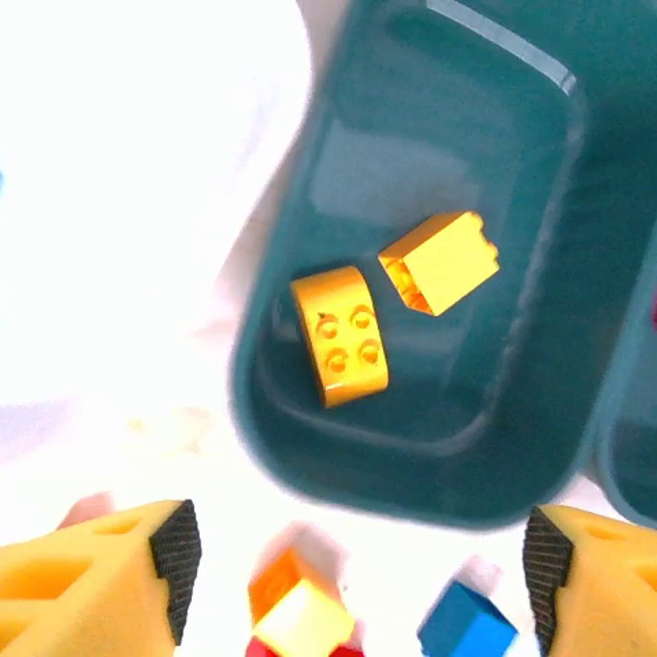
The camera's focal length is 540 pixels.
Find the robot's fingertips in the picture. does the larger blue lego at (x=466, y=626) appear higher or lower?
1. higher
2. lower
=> 2
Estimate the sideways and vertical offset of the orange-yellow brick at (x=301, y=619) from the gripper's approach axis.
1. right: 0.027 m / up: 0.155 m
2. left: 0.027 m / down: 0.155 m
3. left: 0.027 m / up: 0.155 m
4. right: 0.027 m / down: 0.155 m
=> 2
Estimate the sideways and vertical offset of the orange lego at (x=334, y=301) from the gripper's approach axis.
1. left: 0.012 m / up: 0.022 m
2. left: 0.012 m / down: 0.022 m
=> 2
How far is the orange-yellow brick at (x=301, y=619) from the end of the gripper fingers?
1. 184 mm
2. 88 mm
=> 1
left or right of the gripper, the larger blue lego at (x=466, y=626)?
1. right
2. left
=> 1
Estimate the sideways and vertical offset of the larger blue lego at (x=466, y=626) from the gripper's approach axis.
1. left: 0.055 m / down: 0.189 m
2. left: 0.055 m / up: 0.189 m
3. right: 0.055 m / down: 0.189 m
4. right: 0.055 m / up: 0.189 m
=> 3
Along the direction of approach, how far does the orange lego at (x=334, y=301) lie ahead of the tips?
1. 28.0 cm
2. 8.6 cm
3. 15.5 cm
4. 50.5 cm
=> 3
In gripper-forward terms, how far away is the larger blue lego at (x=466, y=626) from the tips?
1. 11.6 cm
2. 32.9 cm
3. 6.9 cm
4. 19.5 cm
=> 1
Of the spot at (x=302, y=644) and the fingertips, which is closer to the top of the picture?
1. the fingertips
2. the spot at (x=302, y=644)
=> 1
